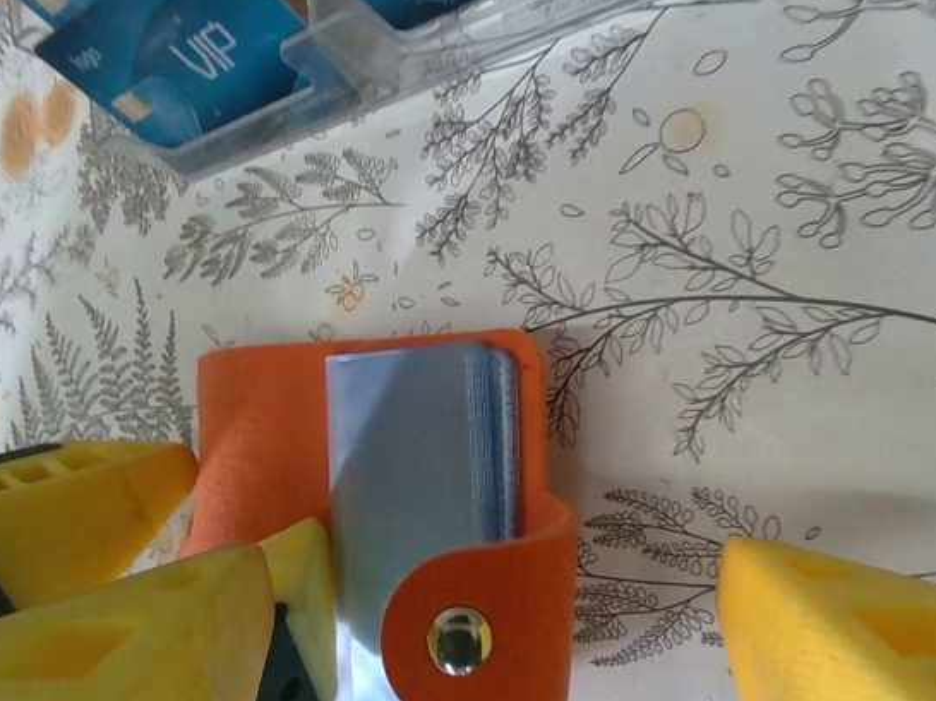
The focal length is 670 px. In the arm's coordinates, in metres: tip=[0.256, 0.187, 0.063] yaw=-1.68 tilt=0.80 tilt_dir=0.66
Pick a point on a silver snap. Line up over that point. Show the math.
Silver snap: at (460, 636)
Going straight down, the gripper lands at: (553, 550)
Offset right in the image ≈ -0.010 m
Offset up in the image ≈ -0.012 m
Image right, in the arm's axes = (cos(yaw), sin(yaw)) = (cos(-1.68), sin(-1.68)) = (-0.109, -0.994)
Image up, in the arm's axes = (-sin(yaw), cos(yaw)) = (0.994, -0.109)
Move = offset right · image right + offset up · image up = -0.010 · (-0.109, -0.994) + (-0.012) · (0.994, -0.109) = (-0.011, 0.011) m
Goal = tip + move = (0.256, 0.187) + (-0.011, 0.011) = (0.245, 0.198) m
Length of the move = √((-0.011)² + 0.011²) = 0.016 m
Lined up before the move (within 0.02 m)? 0.016 < 0.02, so yes
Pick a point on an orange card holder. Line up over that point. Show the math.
Orange card holder: at (263, 482)
Going straight down, the gripper lands at: (553, 550)
Offset right in the image ≈ -0.104 m
Offset up in the image ≈ 0.001 m
Image right, in the arm's axes = (cos(yaw), sin(yaw)) = (cos(-1.68), sin(-1.68)) = (-0.109, -0.994)
Image up, in the arm's axes = (-sin(yaw), cos(yaw)) = (0.994, -0.109)
Move = offset right · image right + offset up · image up = -0.104 · (-0.109, -0.994) + 0.001 · (0.994, -0.109) = (0.012, 0.103) m
Goal = tip + move = (0.256, 0.187) + (0.012, 0.103) = (0.268, 0.290) m
Length of the move = √(0.012² + 0.103²) = 0.104 m
Lined up before the move (within 0.02 m)? 0.104 ≥ 0.02, so no
